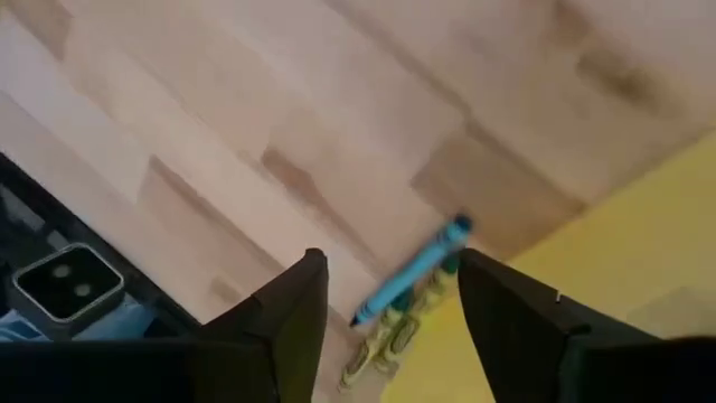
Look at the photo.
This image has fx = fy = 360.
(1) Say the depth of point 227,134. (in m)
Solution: Roughly 0.186 m from the viewpoint.
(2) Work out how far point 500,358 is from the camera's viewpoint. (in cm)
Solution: Estimated at 8.0 cm.
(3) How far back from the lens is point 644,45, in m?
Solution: I'd say 0.117 m.
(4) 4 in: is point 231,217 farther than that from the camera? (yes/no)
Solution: yes
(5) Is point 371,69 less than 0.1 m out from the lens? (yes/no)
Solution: no
